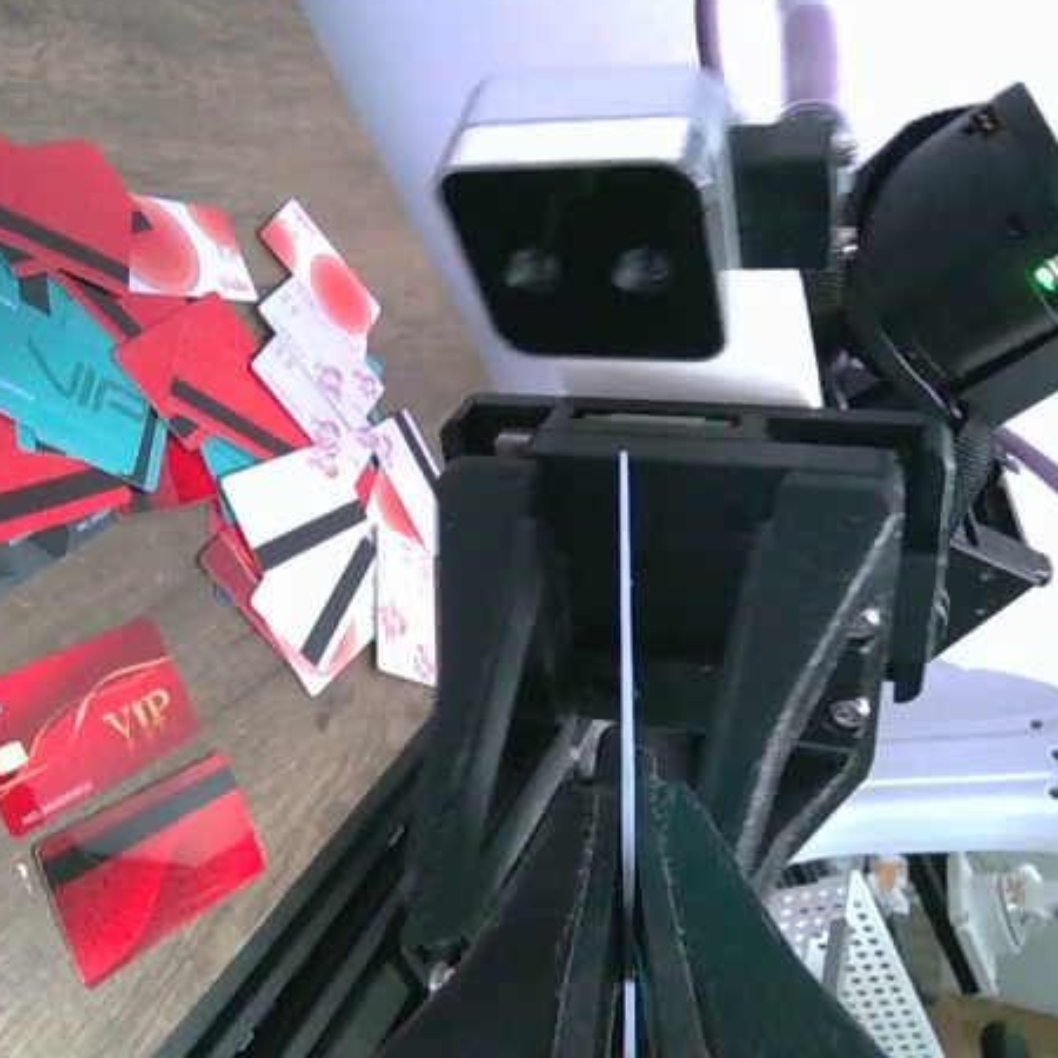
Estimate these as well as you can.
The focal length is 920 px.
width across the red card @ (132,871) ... 5.4 cm.
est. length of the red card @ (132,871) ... 8.3 cm.
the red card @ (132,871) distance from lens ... 34.3 cm.
